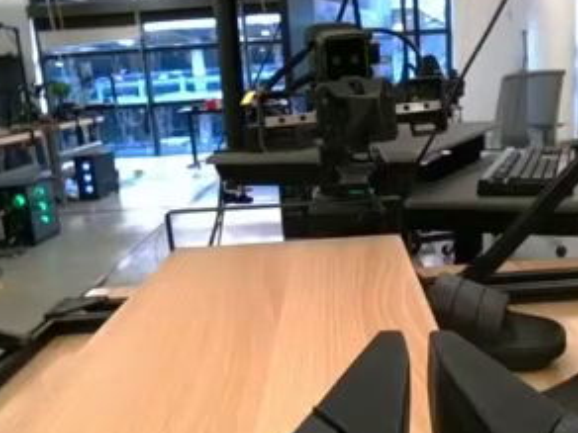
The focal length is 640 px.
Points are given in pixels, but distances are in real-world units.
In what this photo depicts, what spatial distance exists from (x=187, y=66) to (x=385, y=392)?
199.85 inches

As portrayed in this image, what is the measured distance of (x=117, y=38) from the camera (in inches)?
195.21

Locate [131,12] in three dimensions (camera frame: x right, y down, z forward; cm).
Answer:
(-114.9, -150.6, 493.2)

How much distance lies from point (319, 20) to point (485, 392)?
46.82 inches

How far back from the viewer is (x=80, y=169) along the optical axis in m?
4.966

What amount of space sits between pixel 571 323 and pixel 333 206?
0.298 meters

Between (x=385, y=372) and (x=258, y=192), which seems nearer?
(x=385, y=372)

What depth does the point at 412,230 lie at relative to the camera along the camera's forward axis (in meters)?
1.048

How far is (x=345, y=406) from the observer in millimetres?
75

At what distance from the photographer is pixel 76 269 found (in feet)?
11.619

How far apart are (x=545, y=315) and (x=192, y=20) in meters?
4.611

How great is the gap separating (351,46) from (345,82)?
40mm

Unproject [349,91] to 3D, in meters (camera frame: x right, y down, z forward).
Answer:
(0.058, -0.116, 0.602)

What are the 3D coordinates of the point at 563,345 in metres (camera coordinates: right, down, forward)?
(0.261, 0.122, 0.581)

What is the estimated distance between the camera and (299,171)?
1161 millimetres

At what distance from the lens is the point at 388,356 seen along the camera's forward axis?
0.301 feet

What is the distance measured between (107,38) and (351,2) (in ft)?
13.261

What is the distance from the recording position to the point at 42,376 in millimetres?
665

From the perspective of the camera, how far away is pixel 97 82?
16.493ft
